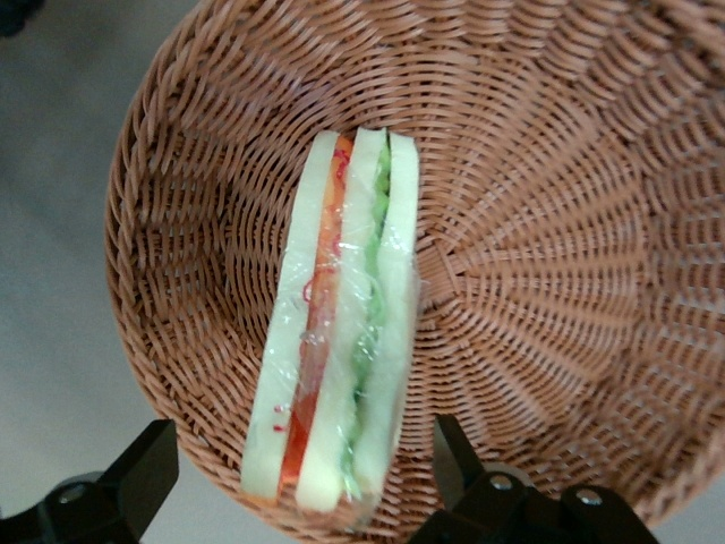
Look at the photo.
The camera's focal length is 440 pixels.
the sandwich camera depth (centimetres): 14.7
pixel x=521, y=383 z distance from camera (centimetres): 22.9
